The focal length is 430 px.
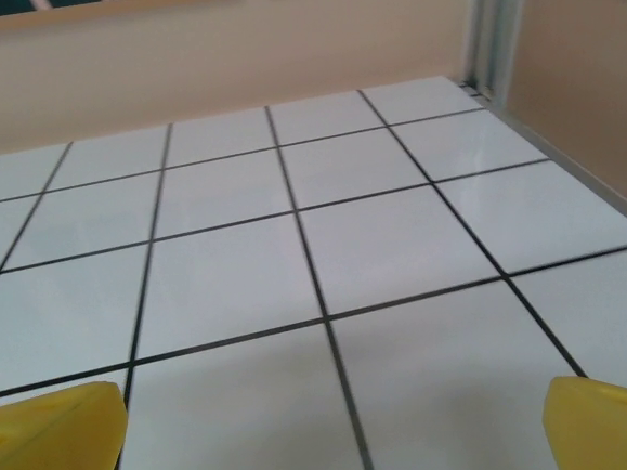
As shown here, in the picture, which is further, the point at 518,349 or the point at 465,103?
the point at 465,103

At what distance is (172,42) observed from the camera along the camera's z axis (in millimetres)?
431

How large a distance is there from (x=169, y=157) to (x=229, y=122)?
0.247 ft

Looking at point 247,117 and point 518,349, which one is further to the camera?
point 247,117

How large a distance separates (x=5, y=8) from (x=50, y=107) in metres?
0.089

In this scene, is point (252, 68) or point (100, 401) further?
point (252, 68)

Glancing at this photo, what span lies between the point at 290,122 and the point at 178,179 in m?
0.124

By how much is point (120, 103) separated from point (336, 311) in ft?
1.179

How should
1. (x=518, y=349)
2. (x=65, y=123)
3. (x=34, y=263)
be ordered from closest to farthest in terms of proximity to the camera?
1. (x=518, y=349)
2. (x=34, y=263)
3. (x=65, y=123)

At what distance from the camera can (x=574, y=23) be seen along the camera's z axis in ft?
1.183

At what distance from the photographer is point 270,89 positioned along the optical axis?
0.470 metres

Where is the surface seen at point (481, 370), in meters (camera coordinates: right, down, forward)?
(0.075, 0.061, 0.187)

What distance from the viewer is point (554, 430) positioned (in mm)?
87

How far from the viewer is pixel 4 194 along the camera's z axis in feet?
1.205

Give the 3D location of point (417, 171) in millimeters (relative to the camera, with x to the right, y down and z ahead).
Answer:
(78, -48, 321)

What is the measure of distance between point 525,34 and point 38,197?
1.571ft

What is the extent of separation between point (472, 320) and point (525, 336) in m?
0.025

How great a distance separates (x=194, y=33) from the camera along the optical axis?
43.0 centimetres

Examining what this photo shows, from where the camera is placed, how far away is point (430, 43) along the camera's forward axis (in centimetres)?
47.7

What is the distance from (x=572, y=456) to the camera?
8.1 centimetres

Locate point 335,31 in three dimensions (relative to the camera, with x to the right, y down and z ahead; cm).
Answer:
(2.3, -21.3, 45.1)

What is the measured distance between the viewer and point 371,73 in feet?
1.571

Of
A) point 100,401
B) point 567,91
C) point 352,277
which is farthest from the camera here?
point 567,91
